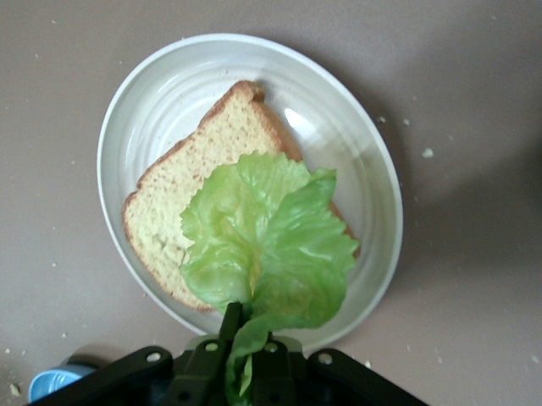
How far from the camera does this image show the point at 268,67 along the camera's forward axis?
16.9 cm

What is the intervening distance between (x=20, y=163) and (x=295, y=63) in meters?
0.280

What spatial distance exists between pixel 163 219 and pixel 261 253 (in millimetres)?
98

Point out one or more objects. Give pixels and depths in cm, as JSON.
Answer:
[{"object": "bread", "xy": [177, 194], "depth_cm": 20.9}, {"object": "lettuce", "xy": [271, 246], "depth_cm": 14.9}, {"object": "plate", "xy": [373, 170], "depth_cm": 16.8}]

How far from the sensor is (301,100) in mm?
175

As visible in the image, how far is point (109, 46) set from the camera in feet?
0.726

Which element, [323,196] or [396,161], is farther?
[396,161]

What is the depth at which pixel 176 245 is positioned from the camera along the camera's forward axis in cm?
22.5

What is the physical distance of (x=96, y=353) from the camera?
0.349m

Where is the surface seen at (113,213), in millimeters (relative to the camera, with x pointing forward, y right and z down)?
(236, -115, 7)

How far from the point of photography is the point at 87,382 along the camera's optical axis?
0.098 metres

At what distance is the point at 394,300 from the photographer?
0.668ft

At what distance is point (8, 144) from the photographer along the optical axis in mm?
292

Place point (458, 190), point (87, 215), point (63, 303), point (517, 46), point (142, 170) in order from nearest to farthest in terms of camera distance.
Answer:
point (517, 46) → point (458, 190) → point (142, 170) → point (87, 215) → point (63, 303)

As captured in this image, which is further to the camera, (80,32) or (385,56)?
(80,32)

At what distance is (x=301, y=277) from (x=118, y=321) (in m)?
0.251

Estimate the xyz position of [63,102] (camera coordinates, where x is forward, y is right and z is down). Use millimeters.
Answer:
(252, -163, -79)

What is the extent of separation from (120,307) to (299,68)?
0.890 feet
